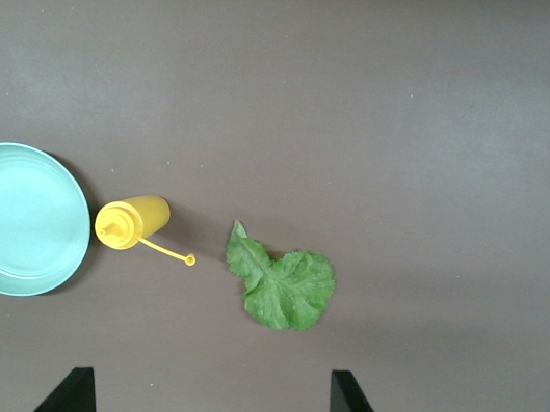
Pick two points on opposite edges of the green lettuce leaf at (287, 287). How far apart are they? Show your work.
Actual size ≈ 14.2 cm
Edge pixels: (228, 264), (326, 303)
Size in pixels = sqrt((326 - 228)^2 + (303 - 264)^2) = 105 px
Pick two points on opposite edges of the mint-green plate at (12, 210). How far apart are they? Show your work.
Actual size ≈ 19.8 cm
Edge pixels: (14, 143), (14, 295)
Size in pixels = 295 - 143 = 152 px
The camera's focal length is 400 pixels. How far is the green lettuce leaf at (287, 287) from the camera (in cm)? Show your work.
Distance = focal length * actual size / size in pixels = 400 * 14.2 / 105 = 54.1 cm
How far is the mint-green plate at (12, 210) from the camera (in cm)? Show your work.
Distance = focal length * actual size / size in pixels = 400 * 19.8 / 152 = 52.1 cm
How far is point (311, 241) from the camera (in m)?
0.533
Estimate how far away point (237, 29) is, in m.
0.492
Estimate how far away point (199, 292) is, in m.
0.548
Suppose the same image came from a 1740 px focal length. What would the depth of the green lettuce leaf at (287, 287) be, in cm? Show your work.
Distance = focal length * actual size / size in pixels = 1740 * 14.2 / 105 = 235.3 cm
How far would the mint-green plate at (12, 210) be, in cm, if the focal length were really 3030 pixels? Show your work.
Distance = focal length * actual size / size in pixels = 3030 * 19.8 / 152 = 394.7 cm
